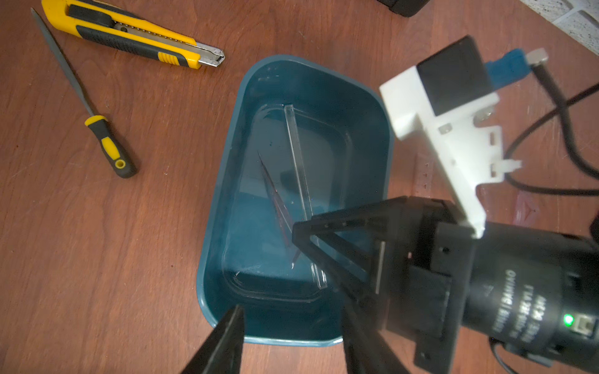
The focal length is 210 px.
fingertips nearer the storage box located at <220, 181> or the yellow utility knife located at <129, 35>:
storage box
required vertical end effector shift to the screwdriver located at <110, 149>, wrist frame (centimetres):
up by 2.9
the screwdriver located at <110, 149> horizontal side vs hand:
left
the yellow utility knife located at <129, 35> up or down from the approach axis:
up
